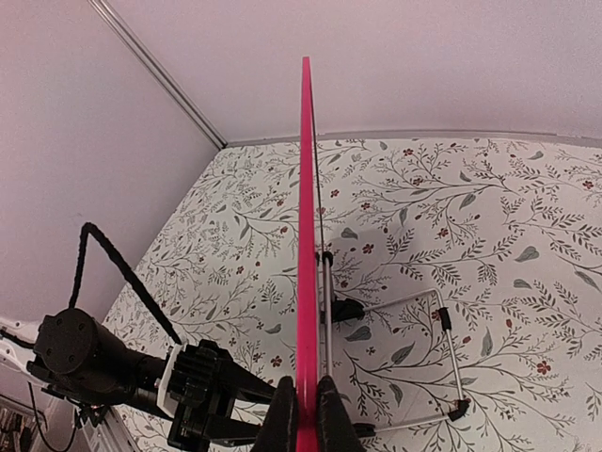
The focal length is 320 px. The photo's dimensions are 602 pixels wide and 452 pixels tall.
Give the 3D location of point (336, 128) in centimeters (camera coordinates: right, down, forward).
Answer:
(7.2, -20.6, 66.6)

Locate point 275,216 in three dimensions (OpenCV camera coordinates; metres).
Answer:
(-0.051, -0.016, 0.595)

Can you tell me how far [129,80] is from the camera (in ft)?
2.42

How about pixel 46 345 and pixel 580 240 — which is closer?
pixel 46 345

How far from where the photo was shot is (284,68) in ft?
1.92

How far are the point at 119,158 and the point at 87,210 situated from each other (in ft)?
0.54

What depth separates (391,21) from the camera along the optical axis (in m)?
0.39

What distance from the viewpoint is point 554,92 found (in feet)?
1.09

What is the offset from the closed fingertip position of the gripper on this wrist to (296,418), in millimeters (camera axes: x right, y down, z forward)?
(-3, -1, -18)

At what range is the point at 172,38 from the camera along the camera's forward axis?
650mm

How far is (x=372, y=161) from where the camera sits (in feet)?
1.80

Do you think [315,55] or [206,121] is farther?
[206,121]

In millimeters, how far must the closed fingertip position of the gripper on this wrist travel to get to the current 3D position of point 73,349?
198

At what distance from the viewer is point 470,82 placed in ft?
1.34

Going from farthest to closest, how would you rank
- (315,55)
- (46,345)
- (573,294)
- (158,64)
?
(158,64) → (315,55) → (573,294) → (46,345)

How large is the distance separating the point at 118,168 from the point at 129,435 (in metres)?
0.65

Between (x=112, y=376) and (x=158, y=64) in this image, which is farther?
(x=158, y=64)

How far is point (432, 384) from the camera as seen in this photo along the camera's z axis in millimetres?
289

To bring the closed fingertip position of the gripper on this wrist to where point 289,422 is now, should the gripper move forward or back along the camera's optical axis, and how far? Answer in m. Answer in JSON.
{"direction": "back", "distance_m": 0.027}

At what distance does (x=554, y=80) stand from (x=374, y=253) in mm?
365

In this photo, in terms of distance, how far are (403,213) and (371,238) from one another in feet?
0.20

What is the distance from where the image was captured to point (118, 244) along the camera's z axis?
0.79 metres

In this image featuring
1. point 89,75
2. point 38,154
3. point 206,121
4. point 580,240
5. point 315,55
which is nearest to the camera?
point 580,240

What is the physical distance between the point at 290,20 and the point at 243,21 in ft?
0.36

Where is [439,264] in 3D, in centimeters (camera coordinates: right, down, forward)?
(16.9, 4.9, 37.0)

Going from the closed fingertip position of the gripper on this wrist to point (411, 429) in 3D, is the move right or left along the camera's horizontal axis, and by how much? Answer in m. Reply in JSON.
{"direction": "right", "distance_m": 0.110}

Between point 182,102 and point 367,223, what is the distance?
69.2 centimetres
